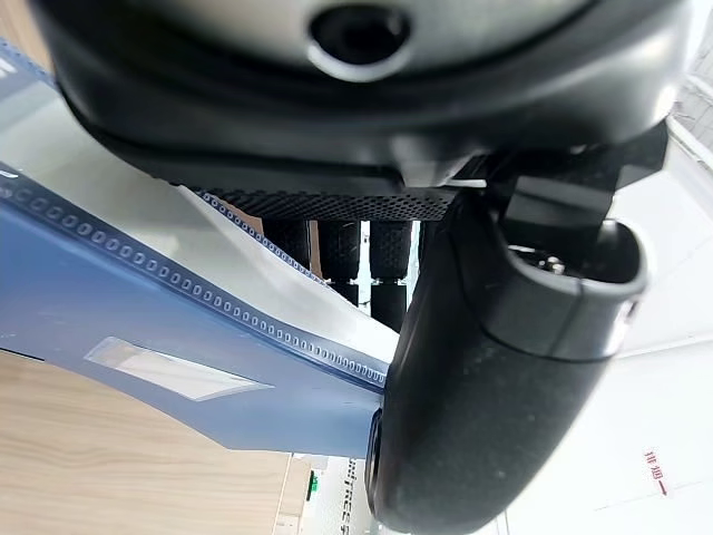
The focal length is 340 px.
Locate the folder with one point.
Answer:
(133, 324)

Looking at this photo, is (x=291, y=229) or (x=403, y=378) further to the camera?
(x=291, y=229)

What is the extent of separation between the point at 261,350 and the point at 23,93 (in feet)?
0.27

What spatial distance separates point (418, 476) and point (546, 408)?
0.111 ft

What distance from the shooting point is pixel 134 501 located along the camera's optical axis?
0.46 meters

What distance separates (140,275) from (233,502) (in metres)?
0.54

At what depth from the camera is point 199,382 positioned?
115 mm

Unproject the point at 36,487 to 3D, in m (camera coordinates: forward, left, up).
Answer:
(0.444, 0.455, -0.282)

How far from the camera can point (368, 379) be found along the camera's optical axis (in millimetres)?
107

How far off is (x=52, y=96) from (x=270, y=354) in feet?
0.27

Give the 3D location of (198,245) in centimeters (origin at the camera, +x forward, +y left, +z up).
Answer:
(8.7, 4.5, 0.9)

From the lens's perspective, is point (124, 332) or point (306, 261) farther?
point (306, 261)

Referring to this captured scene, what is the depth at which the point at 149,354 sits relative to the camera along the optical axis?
0.10 meters

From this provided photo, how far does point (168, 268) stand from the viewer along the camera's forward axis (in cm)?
8.1

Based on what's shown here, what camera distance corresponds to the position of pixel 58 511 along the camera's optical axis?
0.44 metres

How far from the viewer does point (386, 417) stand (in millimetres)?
85

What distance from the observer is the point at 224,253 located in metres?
0.09

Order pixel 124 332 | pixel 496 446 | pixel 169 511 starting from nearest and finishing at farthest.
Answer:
pixel 496 446, pixel 124 332, pixel 169 511
